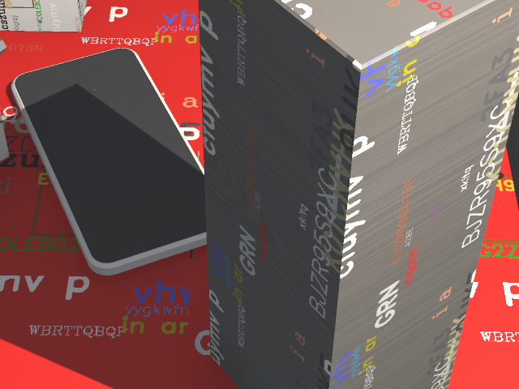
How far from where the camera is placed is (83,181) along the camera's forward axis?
21.91 inches

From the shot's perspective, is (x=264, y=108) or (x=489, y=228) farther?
(x=489, y=228)

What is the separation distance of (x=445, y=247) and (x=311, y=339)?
0.186ft

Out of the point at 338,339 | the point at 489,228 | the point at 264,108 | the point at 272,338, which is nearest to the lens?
the point at 264,108

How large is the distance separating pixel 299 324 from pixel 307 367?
2.1 cm

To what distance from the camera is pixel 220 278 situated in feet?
1.47

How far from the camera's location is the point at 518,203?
1.15m

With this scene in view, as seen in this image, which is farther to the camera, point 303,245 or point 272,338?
point 272,338

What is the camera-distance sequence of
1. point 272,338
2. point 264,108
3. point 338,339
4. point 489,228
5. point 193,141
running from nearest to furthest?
point 264,108 → point 338,339 → point 272,338 → point 489,228 → point 193,141

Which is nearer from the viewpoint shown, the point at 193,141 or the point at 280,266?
the point at 280,266

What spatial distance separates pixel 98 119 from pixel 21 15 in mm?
95

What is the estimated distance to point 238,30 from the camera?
344 mm

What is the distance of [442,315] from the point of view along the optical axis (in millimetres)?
434

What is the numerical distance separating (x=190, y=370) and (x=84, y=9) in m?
0.26

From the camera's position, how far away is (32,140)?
23.11 inches

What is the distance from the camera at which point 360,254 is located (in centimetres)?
36.2

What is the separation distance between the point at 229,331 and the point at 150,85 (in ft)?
0.61

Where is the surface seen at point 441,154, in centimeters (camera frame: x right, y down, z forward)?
(5.7, -1.2, 35.5)

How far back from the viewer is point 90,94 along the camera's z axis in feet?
1.97

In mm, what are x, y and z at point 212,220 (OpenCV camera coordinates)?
(-18, 10, 427)

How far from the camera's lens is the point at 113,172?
22.09 inches

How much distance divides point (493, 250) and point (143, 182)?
6.74 inches

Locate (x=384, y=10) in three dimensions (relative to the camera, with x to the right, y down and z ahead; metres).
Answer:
(0.035, -0.051, 0.315)
